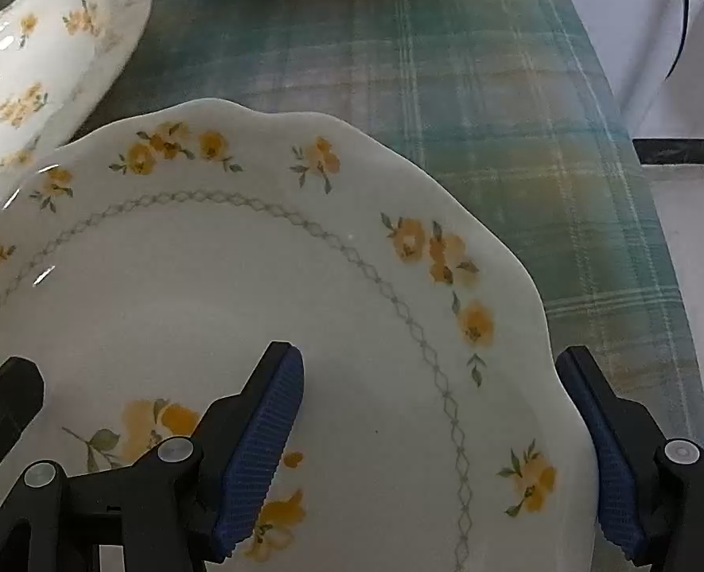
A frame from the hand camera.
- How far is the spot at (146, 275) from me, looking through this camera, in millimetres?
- Approx. 145mm
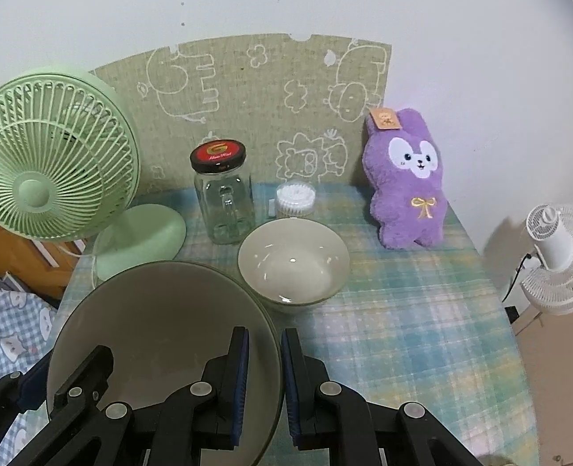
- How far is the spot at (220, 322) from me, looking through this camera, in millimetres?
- Approx. 132mm
